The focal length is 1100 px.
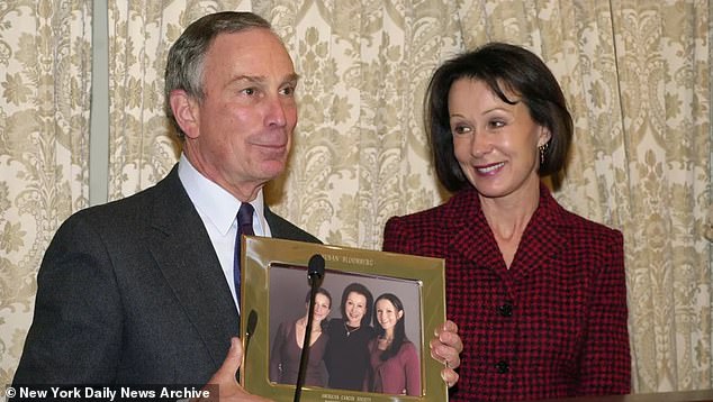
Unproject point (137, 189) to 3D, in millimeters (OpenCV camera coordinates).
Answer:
(-735, -40, 3705)

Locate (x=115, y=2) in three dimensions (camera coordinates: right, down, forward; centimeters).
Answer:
(-80, -66, 366)

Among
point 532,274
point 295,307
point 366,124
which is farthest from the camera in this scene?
point 366,124

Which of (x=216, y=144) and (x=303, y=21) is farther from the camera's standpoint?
(x=303, y=21)

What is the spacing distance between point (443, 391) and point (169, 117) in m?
1.09

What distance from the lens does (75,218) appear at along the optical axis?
266cm

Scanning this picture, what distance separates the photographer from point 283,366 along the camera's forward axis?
2.47 m

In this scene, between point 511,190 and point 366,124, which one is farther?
point 366,124

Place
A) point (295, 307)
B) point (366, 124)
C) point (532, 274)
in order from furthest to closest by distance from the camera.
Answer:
point (366, 124)
point (532, 274)
point (295, 307)

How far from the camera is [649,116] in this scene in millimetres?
4574

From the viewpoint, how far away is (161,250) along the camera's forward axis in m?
2.72

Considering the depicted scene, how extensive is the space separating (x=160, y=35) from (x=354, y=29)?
0.73m

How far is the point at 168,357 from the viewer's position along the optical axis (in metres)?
2.60

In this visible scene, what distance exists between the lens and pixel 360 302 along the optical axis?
2.60 m

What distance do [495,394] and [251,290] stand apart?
109cm

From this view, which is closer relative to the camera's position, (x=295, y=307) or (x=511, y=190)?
(x=295, y=307)

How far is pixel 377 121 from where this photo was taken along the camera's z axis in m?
4.15

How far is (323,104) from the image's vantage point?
4016mm

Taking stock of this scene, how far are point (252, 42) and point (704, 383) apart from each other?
2708 mm

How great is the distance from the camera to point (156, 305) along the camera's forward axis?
8.61 ft

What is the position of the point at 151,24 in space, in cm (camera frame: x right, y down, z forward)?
(-69, -60, 373)

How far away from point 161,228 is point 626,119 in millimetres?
2391

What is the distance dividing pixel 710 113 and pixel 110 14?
254 centimetres
